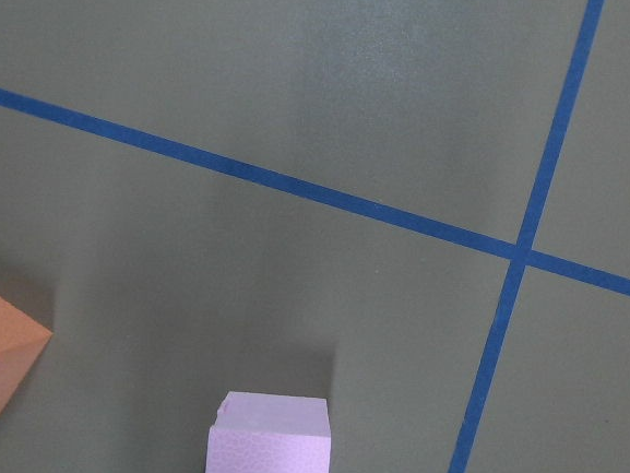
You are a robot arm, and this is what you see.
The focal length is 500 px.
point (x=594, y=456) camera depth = 31.7 centimetres
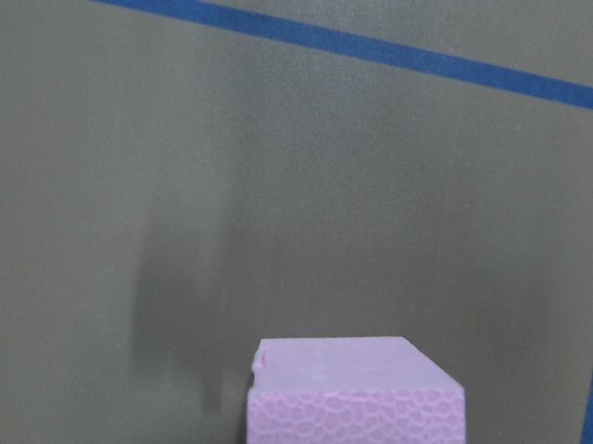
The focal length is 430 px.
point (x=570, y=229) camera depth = 18.7 centimetres
